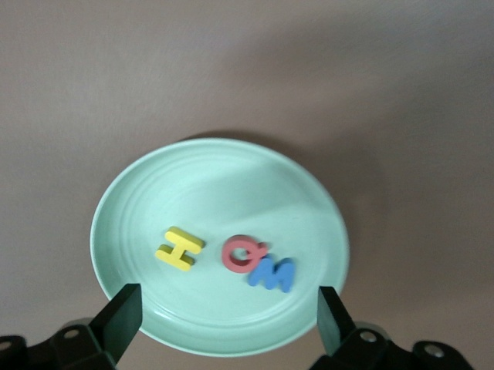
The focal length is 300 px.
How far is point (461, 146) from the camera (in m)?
0.223
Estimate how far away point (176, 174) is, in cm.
22.8
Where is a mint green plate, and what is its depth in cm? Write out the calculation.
Position in the image: (218, 189)
Edges: (135, 162), (306, 332)
Size in pixels = √((306 − 135)² + (332 − 162)²) = 241 px
Physical size ≈ 19.6 cm
Depth = focal length × physical size ÷ size in pixels = 300 × 19.6 ÷ 241 = 24.4 cm
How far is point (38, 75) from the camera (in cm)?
21.2
